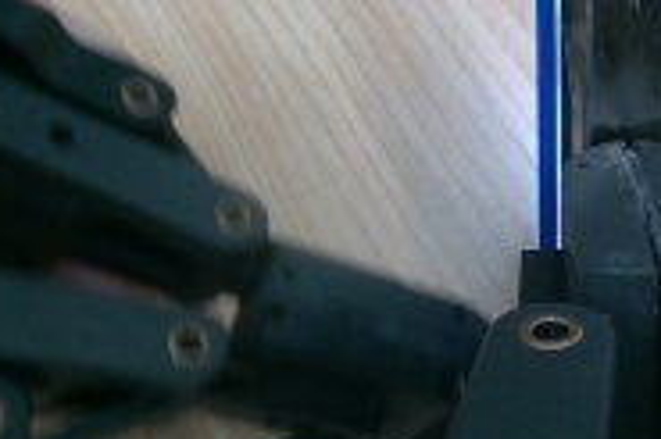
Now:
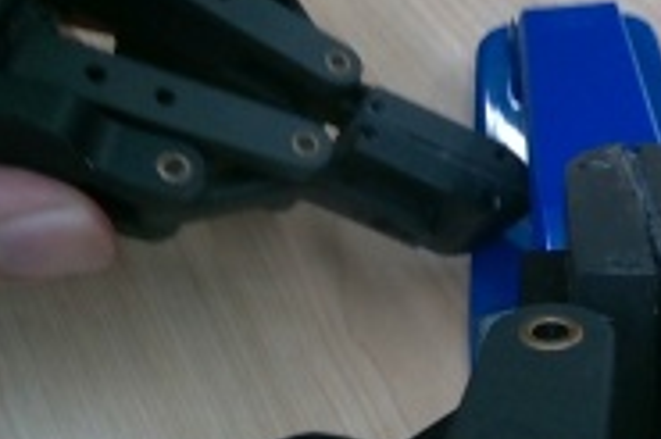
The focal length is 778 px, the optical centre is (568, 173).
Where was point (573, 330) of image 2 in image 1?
on the gripper
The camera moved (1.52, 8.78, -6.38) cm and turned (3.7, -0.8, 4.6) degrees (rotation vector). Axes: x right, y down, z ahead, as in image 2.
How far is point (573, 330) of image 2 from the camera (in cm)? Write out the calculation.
In image 1: it moves with the camera, so can't triangulate
Depth ~ 7.1 cm
